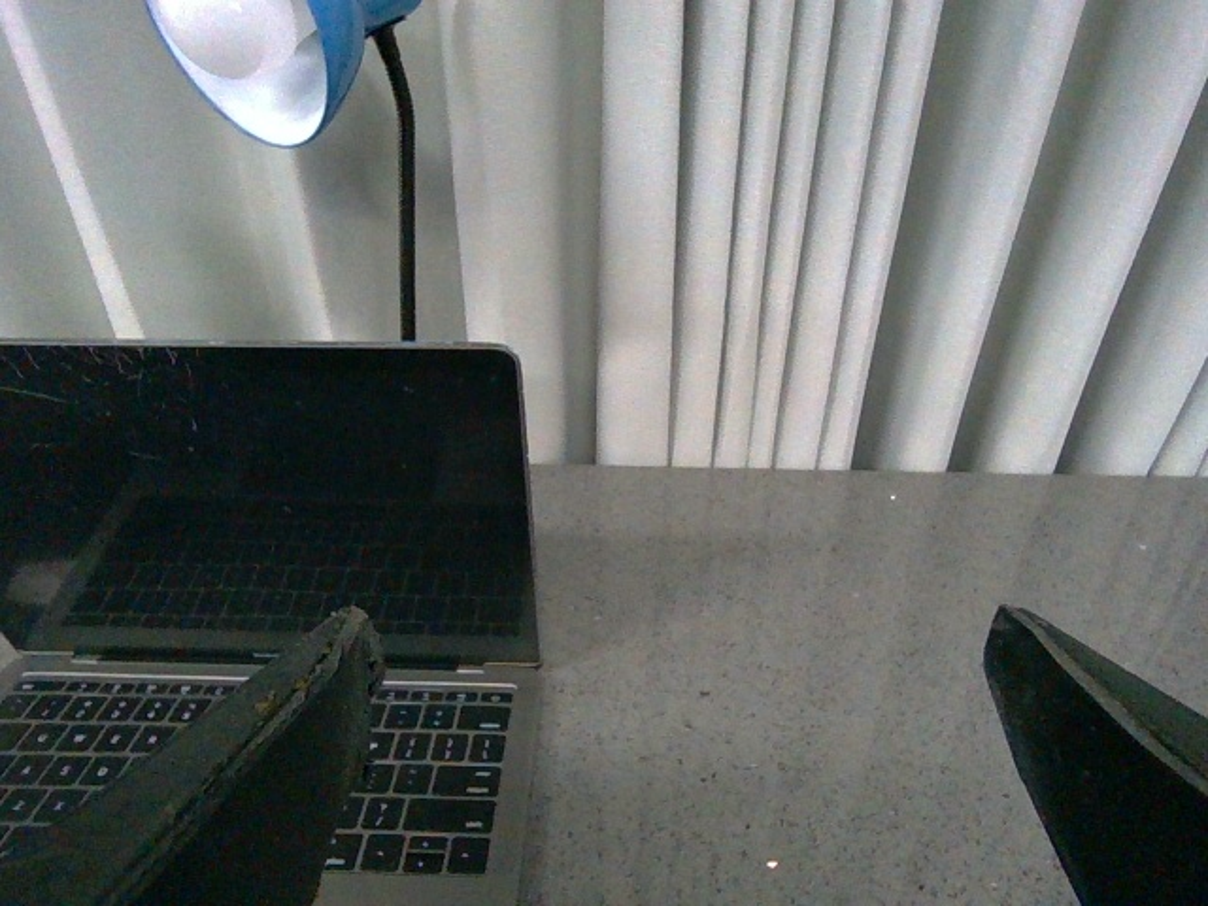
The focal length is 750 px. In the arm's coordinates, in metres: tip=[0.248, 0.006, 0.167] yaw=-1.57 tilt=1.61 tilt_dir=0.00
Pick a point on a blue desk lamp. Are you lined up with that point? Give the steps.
Blue desk lamp: at (265, 57)
Where the gripper would land if lowered straight down: below the picture
Offset right in the picture ≈ -0.165 m
Offset up in the picture ≈ 0.315 m
Picture right, in the arm's axes = (cos(yaw), sin(yaw)) = (cos(-1.57), sin(-1.57)) = (0.001, -1.000)
Picture up, in the arm's axes = (-sin(yaw), cos(yaw)) = (1.000, 0.001)
Move = offset right · picture right + offset up · picture up = -0.165 · (0.001, -1.000) + 0.315 · (1.000, 0.001) = (0.315, 0.165) m
Target = tip + move = (0.248, 0.006) + (0.315, 0.165) = (0.563, 0.171) m
Distance to move = √(0.315² + 0.165²) = 0.356 m
Lined up (within 0.02 m)? 0.356 ≥ 0.02, so no
